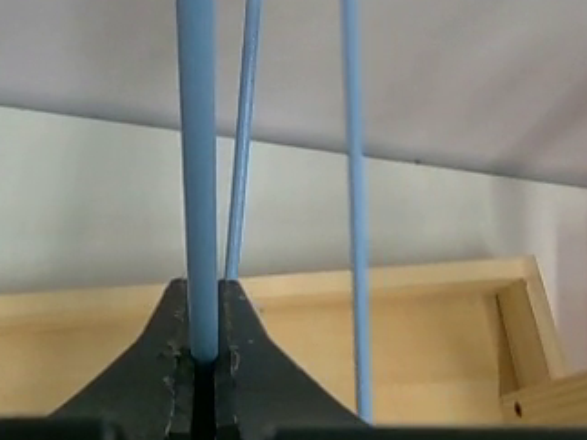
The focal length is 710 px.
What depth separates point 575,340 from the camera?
0.580m

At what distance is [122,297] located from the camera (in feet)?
1.601

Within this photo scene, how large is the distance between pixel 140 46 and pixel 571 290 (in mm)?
389

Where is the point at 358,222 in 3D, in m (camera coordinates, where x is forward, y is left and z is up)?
(0.574, -0.051, -0.001)

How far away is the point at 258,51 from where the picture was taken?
0.479 meters

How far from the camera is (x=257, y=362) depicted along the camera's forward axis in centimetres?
9.8

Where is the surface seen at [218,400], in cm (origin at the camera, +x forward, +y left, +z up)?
(8.4, 0.9, -2.1)

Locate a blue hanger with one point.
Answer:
(198, 133)

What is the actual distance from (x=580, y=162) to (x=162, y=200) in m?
0.340

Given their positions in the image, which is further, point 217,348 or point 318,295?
point 318,295

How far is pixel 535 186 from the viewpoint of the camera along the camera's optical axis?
2.048 ft

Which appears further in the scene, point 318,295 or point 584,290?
point 584,290

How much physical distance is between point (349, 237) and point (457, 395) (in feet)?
0.467

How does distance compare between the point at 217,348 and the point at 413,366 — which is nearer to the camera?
the point at 217,348

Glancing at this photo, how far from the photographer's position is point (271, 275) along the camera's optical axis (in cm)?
51.0

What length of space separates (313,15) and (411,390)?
277 millimetres

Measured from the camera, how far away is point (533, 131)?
1.835ft

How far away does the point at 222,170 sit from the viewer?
574mm
